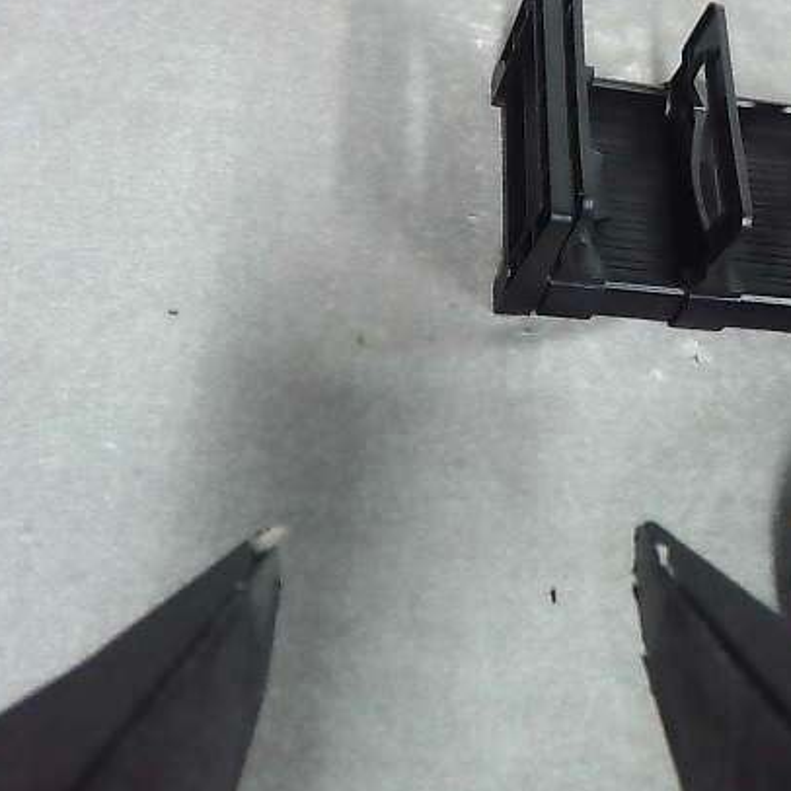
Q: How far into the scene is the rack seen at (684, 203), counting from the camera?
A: 393 mm
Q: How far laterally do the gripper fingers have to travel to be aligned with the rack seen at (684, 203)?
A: 99 mm to the right
